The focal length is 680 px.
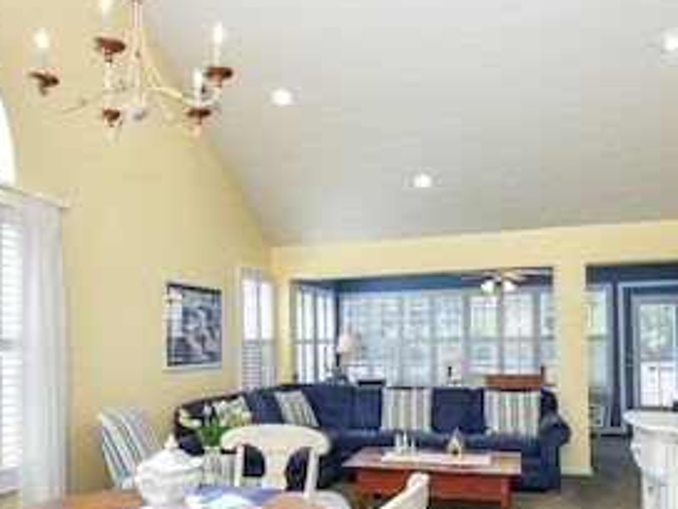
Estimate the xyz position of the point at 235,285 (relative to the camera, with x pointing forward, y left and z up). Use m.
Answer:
(6.59, 1.04, -0.32)

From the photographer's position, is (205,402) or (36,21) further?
(205,402)

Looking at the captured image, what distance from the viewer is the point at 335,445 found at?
20.7 feet

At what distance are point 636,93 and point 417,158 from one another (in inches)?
66.6

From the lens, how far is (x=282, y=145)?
19.9 feet

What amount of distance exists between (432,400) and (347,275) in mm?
1689

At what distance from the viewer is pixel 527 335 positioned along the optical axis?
31.0 ft

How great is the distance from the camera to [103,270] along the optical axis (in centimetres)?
432

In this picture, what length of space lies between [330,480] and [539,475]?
1.76 m

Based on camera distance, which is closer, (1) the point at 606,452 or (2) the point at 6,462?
(2) the point at 6,462

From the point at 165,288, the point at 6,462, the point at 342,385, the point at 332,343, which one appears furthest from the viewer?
the point at 332,343

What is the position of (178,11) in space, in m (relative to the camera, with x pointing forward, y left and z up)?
(4.90, 1.16, 1.69)

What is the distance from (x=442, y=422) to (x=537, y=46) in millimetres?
3490

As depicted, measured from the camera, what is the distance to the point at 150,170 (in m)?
4.99

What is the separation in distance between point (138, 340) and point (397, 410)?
3.01 m

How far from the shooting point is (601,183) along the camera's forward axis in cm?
633

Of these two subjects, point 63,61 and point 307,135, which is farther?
point 307,135

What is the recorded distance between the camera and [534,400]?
6.48 m

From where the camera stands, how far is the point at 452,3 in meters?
4.71

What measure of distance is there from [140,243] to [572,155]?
3.59m

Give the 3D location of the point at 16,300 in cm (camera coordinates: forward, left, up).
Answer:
(343, 171, -25)

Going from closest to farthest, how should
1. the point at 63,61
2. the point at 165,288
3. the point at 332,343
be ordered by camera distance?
1. the point at 63,61
2. the point at 165,288
3. the point at 332,343

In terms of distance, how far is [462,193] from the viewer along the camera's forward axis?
6.56 meters
